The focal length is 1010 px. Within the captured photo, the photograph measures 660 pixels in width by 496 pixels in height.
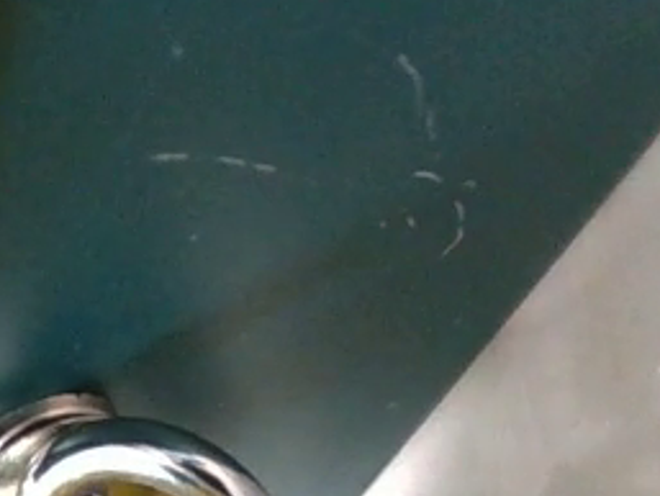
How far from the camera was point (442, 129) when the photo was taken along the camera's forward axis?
0.240 ft

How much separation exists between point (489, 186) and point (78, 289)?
0.032 meters

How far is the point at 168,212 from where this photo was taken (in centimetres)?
6.8

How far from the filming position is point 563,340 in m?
0.091

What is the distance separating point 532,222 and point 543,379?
0.016m

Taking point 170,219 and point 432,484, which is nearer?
point 170,219

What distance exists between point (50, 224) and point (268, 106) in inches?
0.62

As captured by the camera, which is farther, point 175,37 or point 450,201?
point 450,201

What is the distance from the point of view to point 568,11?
7.0 centimetres

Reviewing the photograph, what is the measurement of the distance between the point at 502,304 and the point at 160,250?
3.7cm

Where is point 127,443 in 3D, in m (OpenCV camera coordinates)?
(-0.014, 0.014, 0.070)

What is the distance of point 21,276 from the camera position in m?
0.066

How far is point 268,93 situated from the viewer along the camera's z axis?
0.064 meters

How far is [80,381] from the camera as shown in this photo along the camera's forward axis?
77mm

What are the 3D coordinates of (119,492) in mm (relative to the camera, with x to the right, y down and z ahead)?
(-18, 20, 81)

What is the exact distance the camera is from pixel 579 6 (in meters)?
0.070

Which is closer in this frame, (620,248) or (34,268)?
(34,268)

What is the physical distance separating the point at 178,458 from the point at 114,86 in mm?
26

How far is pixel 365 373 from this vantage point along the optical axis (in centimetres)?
9.3

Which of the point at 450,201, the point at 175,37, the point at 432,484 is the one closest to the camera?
the point at 175,37

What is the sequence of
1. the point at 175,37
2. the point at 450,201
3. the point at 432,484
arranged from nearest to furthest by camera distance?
the point at 175,37
the point at 450,201
the point at 432,484

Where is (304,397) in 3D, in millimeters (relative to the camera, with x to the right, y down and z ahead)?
(-2, 14, 92)
